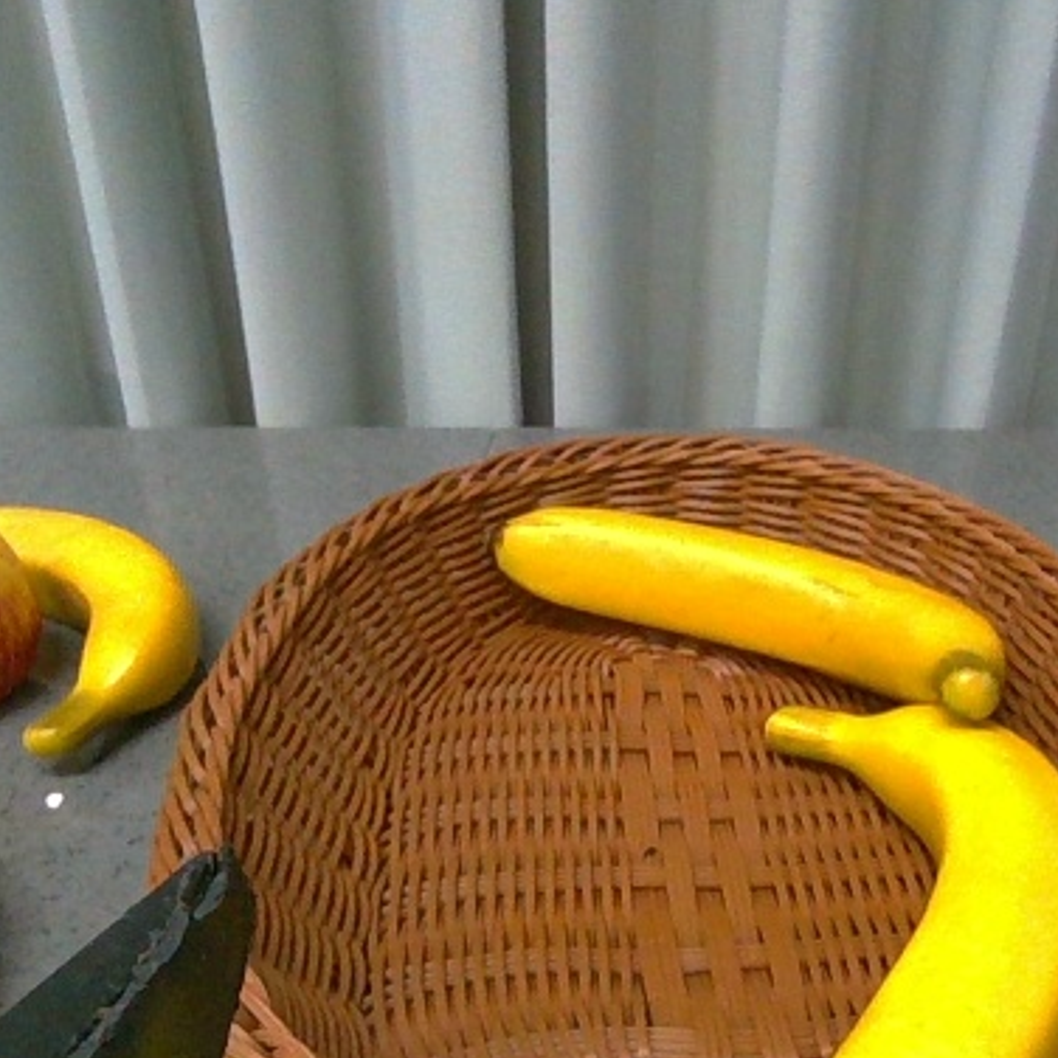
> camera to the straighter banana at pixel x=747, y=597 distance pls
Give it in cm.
38 cm, roughly.
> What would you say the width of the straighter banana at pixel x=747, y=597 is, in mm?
I'd say 40 mm.
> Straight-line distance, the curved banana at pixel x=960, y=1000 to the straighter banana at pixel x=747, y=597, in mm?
About 174 mm apart.
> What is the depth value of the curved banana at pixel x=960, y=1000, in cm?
Somewhere near 23 cm.
